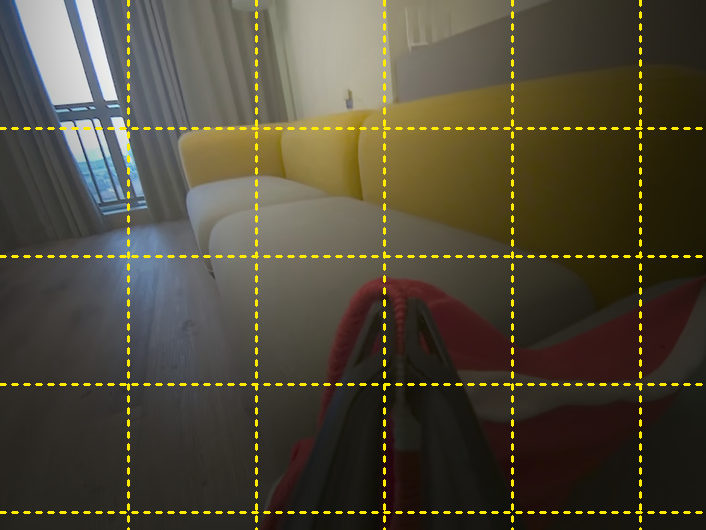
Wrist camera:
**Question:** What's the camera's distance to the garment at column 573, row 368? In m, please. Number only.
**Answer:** 0.217

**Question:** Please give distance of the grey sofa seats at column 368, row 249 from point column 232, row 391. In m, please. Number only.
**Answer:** 0.540

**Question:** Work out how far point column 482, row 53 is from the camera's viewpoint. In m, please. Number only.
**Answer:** 1.185

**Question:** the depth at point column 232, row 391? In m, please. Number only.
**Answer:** 0.959

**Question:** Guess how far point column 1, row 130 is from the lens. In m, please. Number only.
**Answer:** 2.682

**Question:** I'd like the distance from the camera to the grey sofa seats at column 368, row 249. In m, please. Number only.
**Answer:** 0.753

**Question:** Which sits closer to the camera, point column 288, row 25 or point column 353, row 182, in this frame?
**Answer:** point column 353, row 182

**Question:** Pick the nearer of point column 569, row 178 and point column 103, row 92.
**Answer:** point column 569, row 178

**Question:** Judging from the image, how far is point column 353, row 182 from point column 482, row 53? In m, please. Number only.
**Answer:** 0.693

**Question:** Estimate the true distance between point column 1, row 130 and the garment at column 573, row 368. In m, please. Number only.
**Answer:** 3.697

